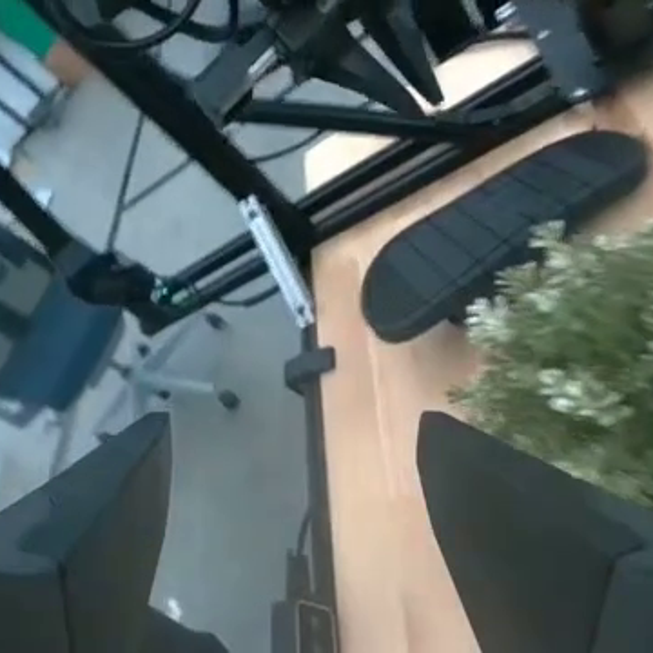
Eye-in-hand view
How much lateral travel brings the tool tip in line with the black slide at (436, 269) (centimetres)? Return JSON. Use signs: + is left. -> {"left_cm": -13.9}
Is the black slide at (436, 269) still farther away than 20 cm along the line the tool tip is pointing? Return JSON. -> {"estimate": true}
